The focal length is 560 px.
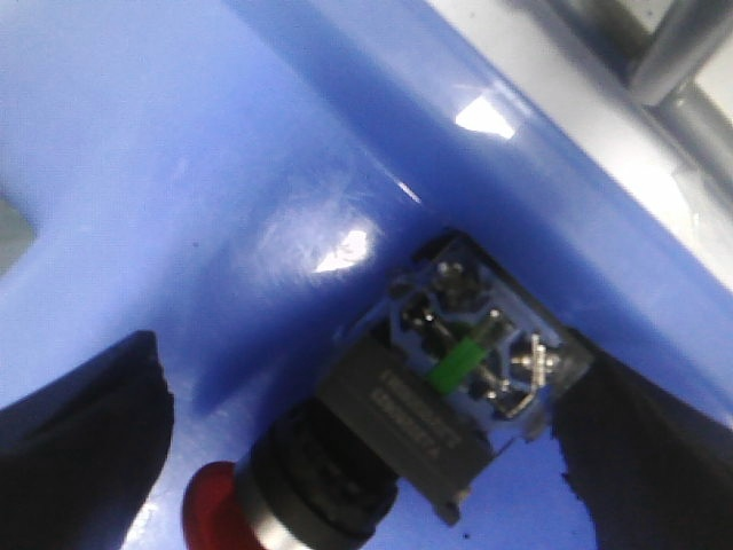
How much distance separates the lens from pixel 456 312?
9.8cm

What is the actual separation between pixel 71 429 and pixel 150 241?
62mm

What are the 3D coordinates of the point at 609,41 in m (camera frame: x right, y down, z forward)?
(0.046, -0.039, 0.106)

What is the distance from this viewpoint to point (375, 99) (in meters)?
0.105

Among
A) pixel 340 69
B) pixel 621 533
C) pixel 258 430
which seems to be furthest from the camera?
pixel 258 430

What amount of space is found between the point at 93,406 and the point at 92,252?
0.199 ft

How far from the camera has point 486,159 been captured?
9.5 centimetres

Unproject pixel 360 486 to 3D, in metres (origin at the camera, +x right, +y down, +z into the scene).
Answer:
(-0.001, 0.043, 0.103)

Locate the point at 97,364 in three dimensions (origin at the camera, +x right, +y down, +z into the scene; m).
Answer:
(-0.041, 0.017, 0.085)

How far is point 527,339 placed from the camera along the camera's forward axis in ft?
0.317

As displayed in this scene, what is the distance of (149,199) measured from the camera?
0.127 m

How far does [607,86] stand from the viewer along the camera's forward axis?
11.5 centimetres

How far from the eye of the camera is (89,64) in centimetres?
12.4

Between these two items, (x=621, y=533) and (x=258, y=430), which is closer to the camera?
(x=621, y=533)

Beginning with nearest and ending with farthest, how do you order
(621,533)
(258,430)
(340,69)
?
(621,533)
(340,69)
(258,430)

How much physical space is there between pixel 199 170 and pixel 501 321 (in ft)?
0.239

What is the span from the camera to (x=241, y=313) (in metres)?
0.127

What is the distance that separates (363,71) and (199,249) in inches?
2.17

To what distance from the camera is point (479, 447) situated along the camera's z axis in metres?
0.097

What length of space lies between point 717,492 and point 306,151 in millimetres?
92

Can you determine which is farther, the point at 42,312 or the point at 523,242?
the point at 42,312

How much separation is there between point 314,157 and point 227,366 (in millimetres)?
51

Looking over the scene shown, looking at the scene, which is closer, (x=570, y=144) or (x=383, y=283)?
(x=570, y=144)
